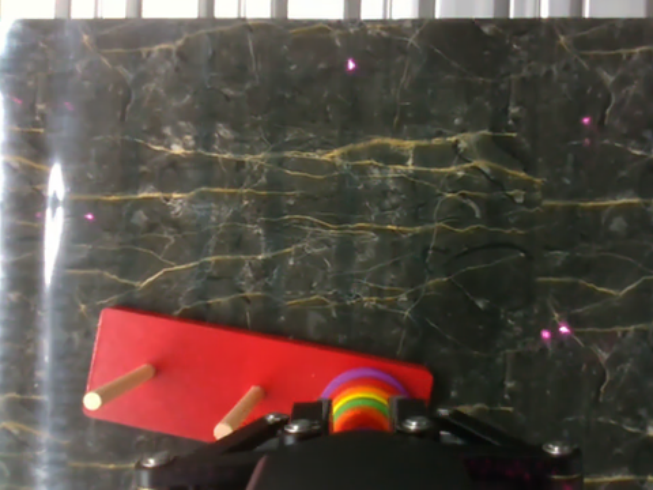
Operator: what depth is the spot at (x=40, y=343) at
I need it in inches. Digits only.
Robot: 13.9
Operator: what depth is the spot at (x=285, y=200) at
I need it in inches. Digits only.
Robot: 13.2
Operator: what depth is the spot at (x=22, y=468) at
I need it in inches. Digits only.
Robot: 14.0
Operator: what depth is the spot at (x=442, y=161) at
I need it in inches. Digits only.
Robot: 12.8
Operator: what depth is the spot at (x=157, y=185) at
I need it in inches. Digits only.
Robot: 13.5
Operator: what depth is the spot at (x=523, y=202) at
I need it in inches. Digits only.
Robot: 12.7
